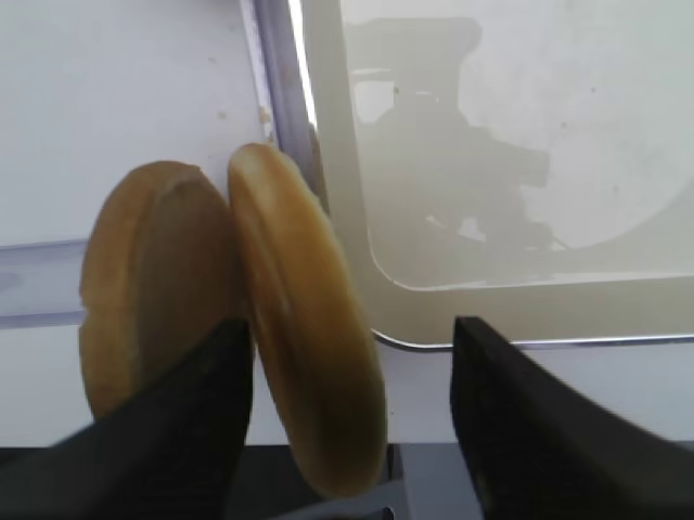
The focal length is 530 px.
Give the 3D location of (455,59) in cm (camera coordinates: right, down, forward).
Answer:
(3.4, -5.6, 17.0)

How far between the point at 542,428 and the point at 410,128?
12.4cm

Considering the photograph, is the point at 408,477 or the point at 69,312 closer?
the point at 69,312

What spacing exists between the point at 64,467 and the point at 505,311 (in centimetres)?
15.0

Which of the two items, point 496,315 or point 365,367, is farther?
point 496,315

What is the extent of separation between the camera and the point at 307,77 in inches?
6.14

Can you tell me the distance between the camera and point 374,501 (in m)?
0.41

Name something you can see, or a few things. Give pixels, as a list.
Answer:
- tray (358, 271)

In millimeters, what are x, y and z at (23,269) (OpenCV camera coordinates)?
(-131, 14, 216)

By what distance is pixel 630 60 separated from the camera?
0.16 meters

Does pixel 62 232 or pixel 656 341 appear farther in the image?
pixel 62 232

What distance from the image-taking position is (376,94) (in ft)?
0.58

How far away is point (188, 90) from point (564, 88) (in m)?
0.12

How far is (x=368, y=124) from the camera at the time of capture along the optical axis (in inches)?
7.13

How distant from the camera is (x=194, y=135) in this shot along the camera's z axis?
0.624 feet

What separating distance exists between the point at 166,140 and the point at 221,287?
6.4 centimetres

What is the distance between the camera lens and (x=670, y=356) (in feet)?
0.64

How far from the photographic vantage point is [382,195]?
18.9cm
